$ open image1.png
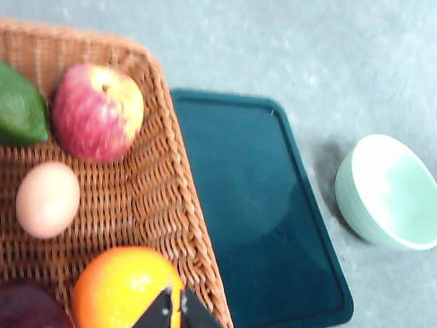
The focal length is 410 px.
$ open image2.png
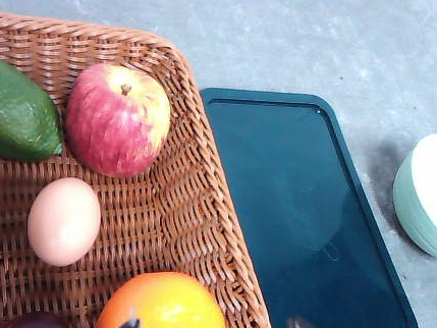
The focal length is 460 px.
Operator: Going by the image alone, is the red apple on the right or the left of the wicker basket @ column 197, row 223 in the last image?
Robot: left
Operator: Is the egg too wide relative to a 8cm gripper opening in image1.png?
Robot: no
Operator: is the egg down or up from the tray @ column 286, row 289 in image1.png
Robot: up
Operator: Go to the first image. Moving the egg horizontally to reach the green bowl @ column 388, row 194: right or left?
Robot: right
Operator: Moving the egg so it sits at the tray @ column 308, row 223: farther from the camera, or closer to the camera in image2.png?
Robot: farther
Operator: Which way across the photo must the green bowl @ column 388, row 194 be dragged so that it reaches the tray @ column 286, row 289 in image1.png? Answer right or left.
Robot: left
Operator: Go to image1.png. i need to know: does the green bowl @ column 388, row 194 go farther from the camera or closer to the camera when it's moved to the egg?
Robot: closer
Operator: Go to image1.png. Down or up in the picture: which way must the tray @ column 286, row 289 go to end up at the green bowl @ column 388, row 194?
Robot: up
